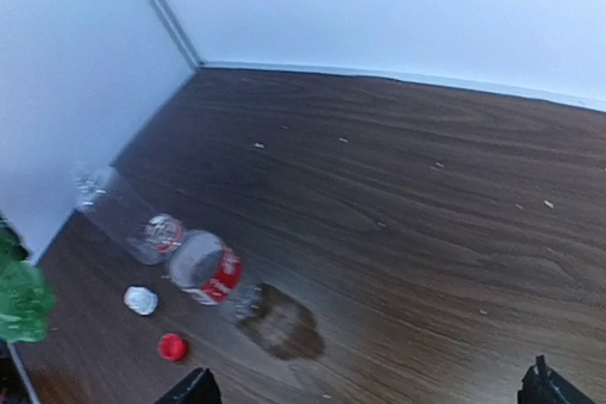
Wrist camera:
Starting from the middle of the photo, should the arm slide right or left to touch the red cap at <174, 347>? Left
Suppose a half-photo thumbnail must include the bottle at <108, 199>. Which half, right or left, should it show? Left
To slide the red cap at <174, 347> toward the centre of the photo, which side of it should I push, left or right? Left
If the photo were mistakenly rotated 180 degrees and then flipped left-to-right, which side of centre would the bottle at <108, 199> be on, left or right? Left
